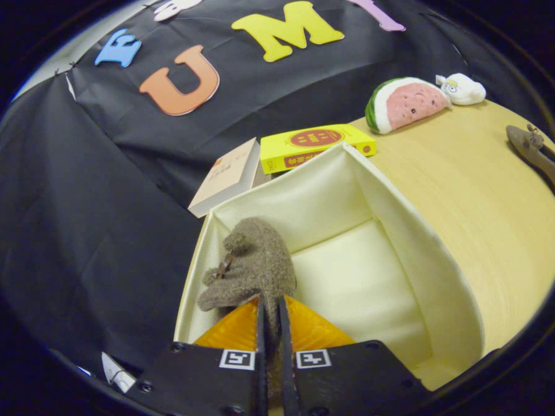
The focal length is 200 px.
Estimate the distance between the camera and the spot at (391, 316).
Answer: It's roughly 167 mm from the lens.
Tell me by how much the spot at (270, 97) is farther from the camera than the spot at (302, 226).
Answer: 361 mm more distance.
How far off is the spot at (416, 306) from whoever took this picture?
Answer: 157 mm, roughly.
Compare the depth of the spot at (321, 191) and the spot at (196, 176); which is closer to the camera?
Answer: The spot at (321, 191) is closer.
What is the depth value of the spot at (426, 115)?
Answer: Estimated at 374 mm.
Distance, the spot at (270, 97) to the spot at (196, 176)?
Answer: About 509 mm, straight-line.
